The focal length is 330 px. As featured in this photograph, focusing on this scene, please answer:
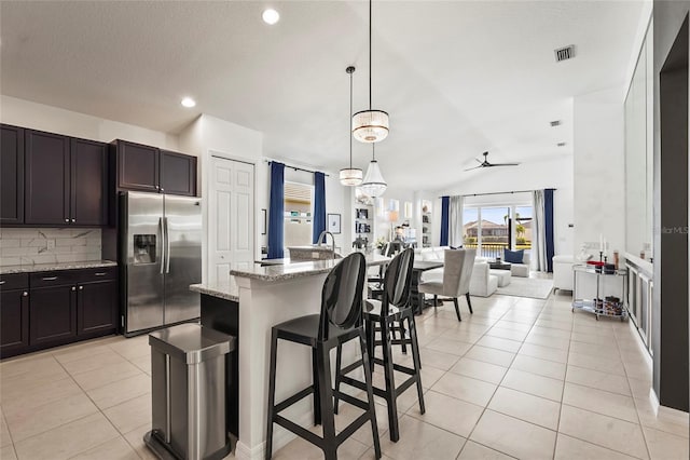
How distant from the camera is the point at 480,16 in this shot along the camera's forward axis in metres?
3.12

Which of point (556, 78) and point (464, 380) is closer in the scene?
point (464, 380)

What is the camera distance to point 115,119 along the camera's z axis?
428cm

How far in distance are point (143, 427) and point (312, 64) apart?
142 inches

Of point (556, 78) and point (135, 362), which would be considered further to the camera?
point (556, 78)

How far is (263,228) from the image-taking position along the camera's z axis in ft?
20.6

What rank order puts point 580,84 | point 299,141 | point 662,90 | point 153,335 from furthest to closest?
point 299,141 > point 580,84 > point 662,90 > point 153,335

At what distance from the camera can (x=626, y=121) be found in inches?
176

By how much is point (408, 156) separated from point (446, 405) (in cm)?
610

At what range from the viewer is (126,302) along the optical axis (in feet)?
12.3

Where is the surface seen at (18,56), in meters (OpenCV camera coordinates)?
(-3.00, -1.59, 2.99)

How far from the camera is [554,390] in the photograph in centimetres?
249

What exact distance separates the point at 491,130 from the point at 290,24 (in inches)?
192

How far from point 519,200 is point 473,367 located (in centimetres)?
913

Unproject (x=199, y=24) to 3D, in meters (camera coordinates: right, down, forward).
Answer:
(-1.29, -1.83, 2.90)

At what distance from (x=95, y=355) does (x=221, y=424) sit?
2310mm

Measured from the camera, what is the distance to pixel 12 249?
11.8 feet

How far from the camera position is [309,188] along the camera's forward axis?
7434 mm

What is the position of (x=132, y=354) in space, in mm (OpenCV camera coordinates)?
(-2135, 1248, 3260)

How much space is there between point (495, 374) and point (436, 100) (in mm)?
3926

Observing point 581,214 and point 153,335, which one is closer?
point 153,335

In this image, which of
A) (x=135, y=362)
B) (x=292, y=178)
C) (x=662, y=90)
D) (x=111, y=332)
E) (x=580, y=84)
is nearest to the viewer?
(x=662, y=90)

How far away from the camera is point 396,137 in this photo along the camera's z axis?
643 centimetres
